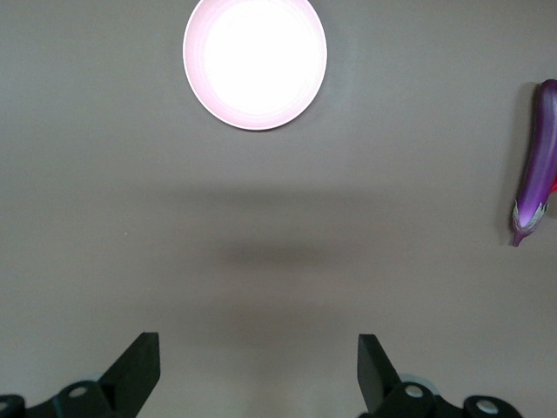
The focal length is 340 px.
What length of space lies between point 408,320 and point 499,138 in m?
0.331

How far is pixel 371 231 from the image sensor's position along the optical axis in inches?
21.52

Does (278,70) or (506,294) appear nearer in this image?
(278,70)

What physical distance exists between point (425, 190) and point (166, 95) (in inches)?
16.58

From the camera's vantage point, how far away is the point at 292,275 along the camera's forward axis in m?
0.566

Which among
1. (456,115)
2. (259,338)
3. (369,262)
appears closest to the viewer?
(456,115)

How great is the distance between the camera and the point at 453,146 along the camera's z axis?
51.2 cm

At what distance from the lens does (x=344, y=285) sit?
1.870ft

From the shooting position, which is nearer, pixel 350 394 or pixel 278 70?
pixel 278 70

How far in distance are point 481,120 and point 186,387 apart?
0.676 meters

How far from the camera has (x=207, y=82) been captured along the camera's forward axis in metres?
0.482

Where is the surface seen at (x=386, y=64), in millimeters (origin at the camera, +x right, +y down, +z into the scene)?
(153, -215, 485)

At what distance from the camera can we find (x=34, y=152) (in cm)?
52.0

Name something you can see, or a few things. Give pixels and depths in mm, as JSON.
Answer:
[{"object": "pink plate", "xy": [255, 62], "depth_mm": 480}]

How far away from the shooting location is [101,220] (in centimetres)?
54.6

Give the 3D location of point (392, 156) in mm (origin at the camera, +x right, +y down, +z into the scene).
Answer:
(171, -87, 517)

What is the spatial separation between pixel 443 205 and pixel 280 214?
0.260 meters

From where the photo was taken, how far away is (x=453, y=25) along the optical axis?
1.545 ft
